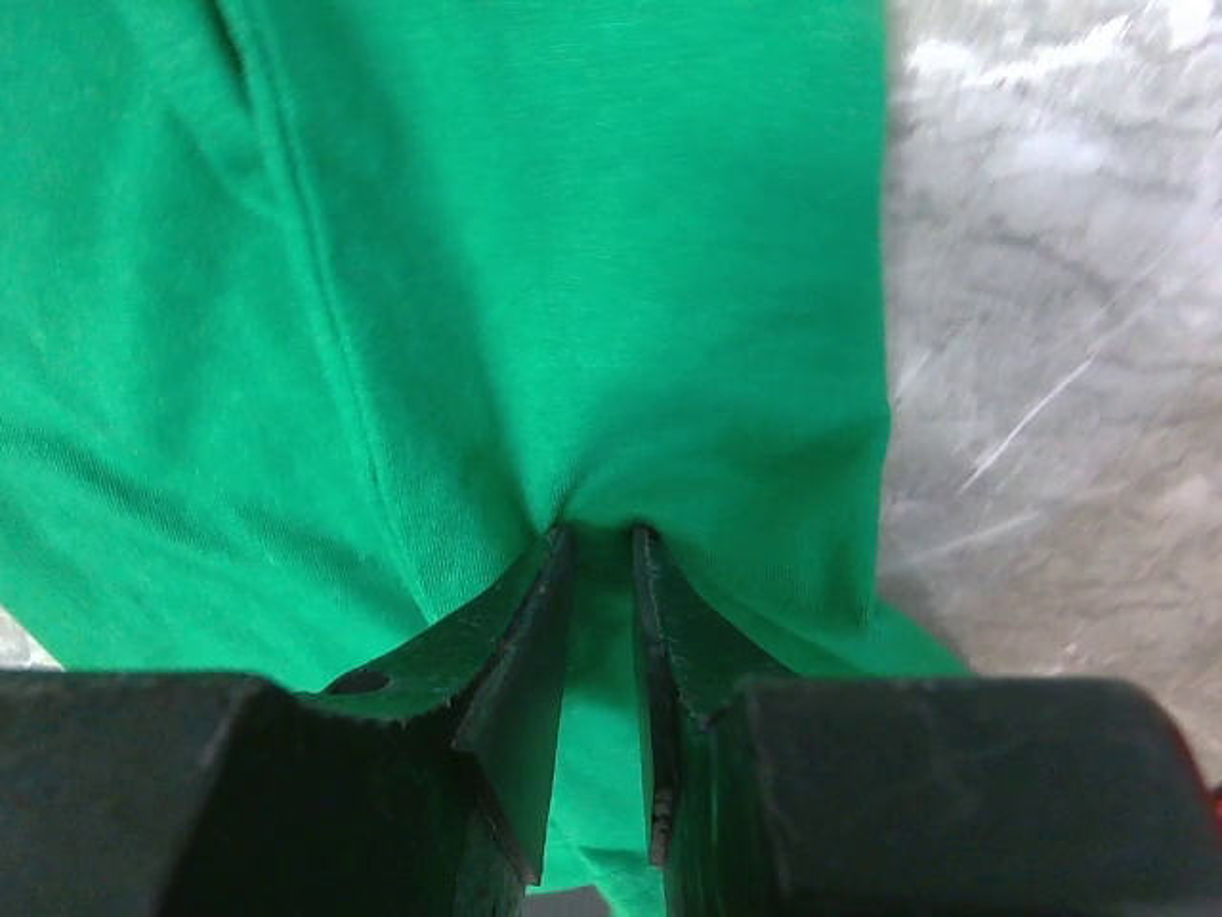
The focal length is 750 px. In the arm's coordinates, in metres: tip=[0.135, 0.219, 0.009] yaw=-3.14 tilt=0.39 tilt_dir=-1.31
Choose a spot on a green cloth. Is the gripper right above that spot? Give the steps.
Green cloth: pixel (575, 287)
Spot straight below the gripper: (602, 537)
Error right in the image ≈ -0.004 m
Error up in the image ≈ 0.051 m
Image right, in the arm's axes = (cos(yaw), sin(yaw)) = (cos(-3.14), sin(-3.14)) = (-1.000, -0.002)
Image up, in the arm's axes = (-sin(yaw), cos(yaw)) = (0.002, -1.000)
Move = error right × image right + error up × image up = -0.004 × (-1.000, -0.002) + 0.051 × (0.002, -1.000) = (0.004, -0.051) m
Goal = tip + move = (0.135, 0.219) + (0.004, -0.051) = (0.139, 0.168) m
Length of the move = √(0.004² + (-0.051)²) = 0.051 m
Lined up (within 0.02 m)? 0.051 ≥ 0.02, so no
